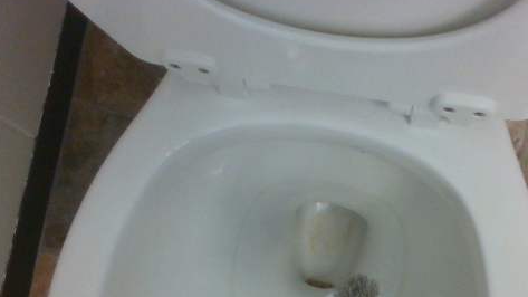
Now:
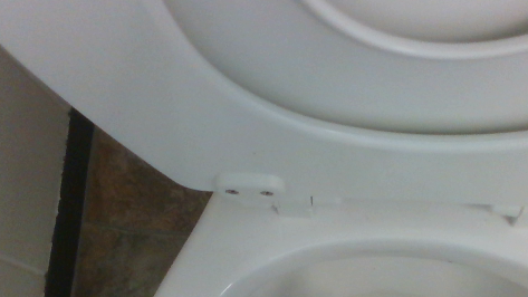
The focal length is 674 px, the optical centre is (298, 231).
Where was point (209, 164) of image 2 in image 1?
[156, 39]
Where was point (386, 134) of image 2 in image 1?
[293, 28]
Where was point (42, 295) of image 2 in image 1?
[31, 157]
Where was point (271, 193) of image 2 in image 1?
[207, 71]
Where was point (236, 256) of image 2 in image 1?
[181, 124]
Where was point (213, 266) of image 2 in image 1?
[162, 130]
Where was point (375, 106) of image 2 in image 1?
[285, 4]
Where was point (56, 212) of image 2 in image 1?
[48, 84]
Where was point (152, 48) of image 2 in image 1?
out of view
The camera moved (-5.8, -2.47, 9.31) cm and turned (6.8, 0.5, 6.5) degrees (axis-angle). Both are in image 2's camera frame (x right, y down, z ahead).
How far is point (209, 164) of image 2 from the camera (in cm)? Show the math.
Match in image 1: (156, 39)
Lens distortion: small
With the camera's turn undone = (156, 39) rotated by (-6.8, -0.5, -6.5) degrees = (138, 140)
Shift in x = 138 − 209 = -71 px
Pixels from centre = 138 − 298 = -160 px
Depth = (focal length × move right − pixels from centre × move ahead) / shift = (674 × (-5.8) − (-160) × 9.31) / (-71) = (-3909.2 − (-1489.6)) / (-71) = -2419.6 / (-71) = 34.1 cm
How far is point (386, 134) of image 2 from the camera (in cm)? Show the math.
Match in image 1: (293, 28)
Lens distortion: small
With the camera's turn undone = (293, 28) rotated by (-6.8, -0.5, -6.5) degrees = (269, 115)
Shift in x = 269 − 386 = -117 px
Pixels from centre = 269 − 298 = -29 px
Depth = (focal length × move right − pixels from centre × move ahead) / shift = (674 × (-5.8) − (-29) × 9.31) / (-117) = (-3909.2 − (-269.99)) / (-117) = -3639.21 / (-117) = 31.1 cm
